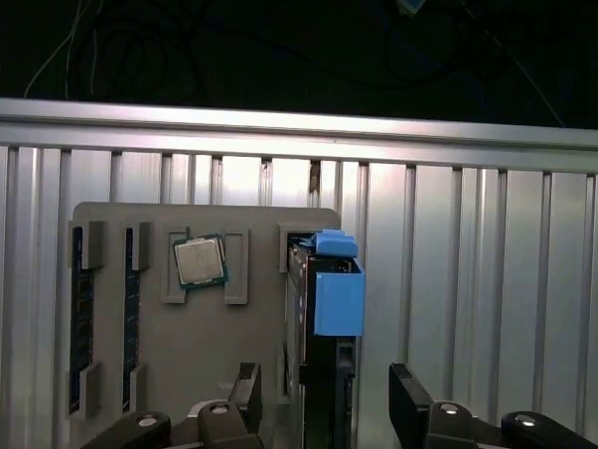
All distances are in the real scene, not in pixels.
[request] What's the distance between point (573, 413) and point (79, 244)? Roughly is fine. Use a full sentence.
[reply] Point (573, 413) and point (79, 244) sit about 0.42 metres from each other.
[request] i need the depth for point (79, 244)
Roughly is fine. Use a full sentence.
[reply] The camera depth at point (79, 244) is 0.28 metres.
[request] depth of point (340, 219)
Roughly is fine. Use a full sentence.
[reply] The photo places point (340, 219) at a depth of 0.32 metres.
